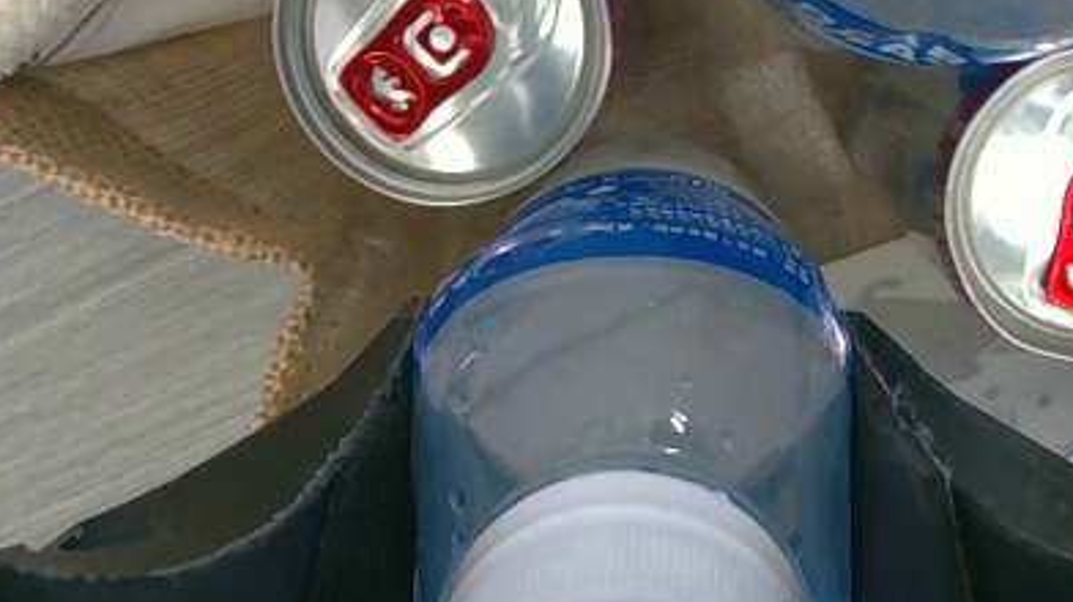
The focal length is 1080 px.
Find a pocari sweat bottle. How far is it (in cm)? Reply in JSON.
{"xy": [636, 395], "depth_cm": 10.7}
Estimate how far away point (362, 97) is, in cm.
16.2
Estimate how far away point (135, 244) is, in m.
0.305
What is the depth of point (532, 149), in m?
0.166
